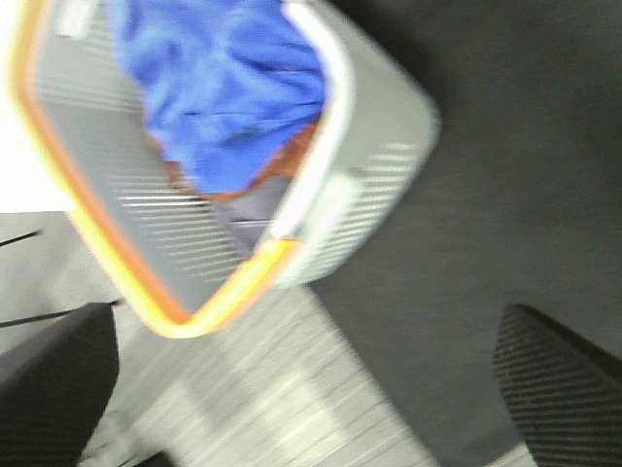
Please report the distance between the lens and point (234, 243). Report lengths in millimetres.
501 mm.

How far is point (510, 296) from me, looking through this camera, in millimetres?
409 mm.

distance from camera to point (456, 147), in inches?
16.8 in.

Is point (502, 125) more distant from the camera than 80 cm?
No.

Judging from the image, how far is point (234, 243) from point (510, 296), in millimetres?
268 mm.

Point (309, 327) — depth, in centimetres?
159.3 cm.

